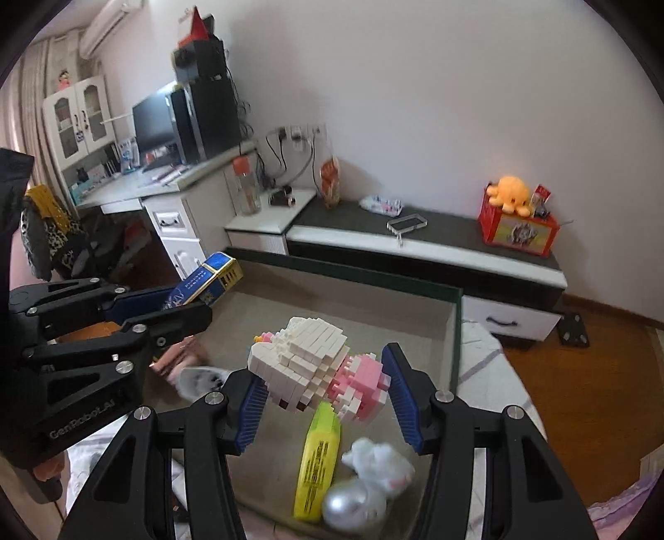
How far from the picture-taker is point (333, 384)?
0.09 m

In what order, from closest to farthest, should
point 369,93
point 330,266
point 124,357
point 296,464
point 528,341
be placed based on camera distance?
point 124,357 → point 296,464 → point 330,266 → point 369,93 → point 528,341

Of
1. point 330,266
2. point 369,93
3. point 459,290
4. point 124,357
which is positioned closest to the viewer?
point 124,357

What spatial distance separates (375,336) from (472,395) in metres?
0.12

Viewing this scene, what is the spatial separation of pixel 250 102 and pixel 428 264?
1.09 metres

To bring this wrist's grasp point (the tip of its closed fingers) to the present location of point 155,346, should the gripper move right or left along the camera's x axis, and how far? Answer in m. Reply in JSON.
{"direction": "left", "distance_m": 0.080}

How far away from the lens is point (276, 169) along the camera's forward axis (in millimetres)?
1177

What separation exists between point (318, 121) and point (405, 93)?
1.309 feet

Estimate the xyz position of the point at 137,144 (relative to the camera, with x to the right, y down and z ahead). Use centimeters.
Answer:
(-119.2, -88.7, 110.4)

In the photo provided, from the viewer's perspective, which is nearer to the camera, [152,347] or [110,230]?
[152,347]

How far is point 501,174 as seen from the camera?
2.731 feet

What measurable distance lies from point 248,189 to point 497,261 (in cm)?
103.7

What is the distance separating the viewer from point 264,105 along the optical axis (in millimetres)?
966

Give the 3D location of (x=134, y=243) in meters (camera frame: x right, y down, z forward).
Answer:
(-1.699, -0.368, 1.781)

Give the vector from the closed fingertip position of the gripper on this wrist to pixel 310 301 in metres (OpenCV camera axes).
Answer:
(-0.019, -0.018, 0.165)

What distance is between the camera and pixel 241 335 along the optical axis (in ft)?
0.88

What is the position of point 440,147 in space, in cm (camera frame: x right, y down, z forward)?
(47.0, -56.6, 86.9)

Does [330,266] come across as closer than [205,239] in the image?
Yes

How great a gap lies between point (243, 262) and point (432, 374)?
249 millimetres

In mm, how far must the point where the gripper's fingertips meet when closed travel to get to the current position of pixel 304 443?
108

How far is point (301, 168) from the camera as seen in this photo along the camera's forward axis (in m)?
1.14

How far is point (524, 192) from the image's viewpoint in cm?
68.7

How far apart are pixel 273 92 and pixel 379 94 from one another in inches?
18.75

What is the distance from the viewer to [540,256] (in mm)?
784

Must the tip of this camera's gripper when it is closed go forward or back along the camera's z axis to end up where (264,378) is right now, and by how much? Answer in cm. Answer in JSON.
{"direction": "back", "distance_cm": 4.2}

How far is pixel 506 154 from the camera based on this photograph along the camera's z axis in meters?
0.77

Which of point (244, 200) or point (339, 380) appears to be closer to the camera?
point (339, 380)
